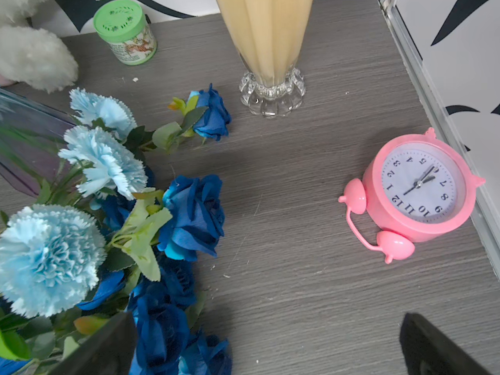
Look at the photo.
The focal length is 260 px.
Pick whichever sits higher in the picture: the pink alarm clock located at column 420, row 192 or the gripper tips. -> the pink alarm clock located at column 420, row 192
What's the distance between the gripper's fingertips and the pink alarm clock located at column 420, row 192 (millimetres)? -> 239
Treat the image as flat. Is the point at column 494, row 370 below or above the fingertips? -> below
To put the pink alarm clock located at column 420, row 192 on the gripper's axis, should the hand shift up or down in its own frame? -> down
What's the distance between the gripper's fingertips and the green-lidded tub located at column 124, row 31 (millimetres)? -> 407
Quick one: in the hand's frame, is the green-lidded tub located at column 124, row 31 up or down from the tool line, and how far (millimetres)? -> up by 93
